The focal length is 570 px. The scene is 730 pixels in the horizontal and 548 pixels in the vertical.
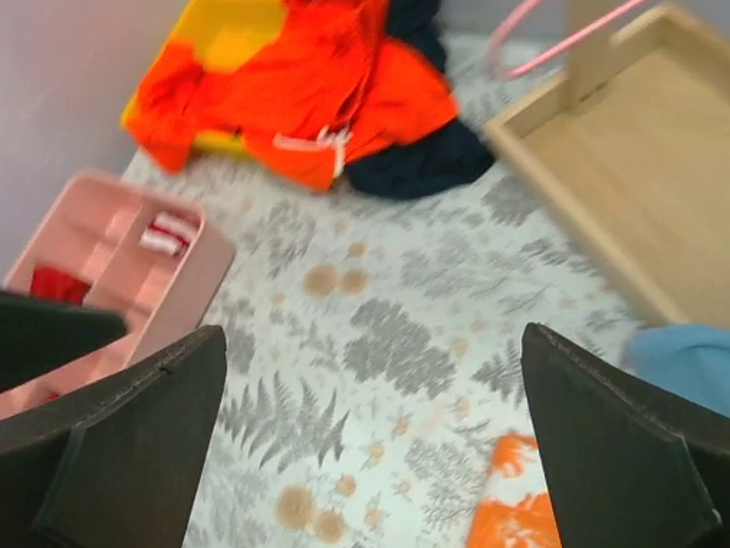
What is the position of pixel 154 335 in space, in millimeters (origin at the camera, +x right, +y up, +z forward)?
(-223, -65, 604)

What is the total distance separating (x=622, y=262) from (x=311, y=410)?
33.5 centimetres

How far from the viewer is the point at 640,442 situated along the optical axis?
0.271 feet

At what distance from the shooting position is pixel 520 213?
598 millimetres

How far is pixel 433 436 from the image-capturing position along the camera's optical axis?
1.764 ft

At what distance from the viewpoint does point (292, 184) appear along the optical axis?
28.02 inches

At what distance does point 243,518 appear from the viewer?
1.858 ft

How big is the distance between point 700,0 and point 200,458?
669 millimetres

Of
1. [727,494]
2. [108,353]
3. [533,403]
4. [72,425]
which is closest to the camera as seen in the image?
[727,494]

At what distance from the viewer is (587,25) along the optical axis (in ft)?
1.648

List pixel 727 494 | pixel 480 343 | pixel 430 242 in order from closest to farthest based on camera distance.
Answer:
pixel 727 494 → pixel 480 343 → pixel 430 242

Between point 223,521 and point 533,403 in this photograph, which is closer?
point 533,403

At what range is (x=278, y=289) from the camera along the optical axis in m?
0.658

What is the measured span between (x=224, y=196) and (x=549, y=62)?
17.23 inches

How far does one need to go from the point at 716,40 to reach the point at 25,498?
669 millimetres

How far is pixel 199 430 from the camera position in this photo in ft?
0.419

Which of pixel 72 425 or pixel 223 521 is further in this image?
pixel 223 521

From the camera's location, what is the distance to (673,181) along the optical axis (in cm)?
55.1

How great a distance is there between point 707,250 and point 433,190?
280 mm

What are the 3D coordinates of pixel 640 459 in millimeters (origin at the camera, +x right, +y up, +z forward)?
(41, -28, 83)

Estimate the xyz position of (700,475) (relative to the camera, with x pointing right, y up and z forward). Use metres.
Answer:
(0.041, -0.024, 0.067)
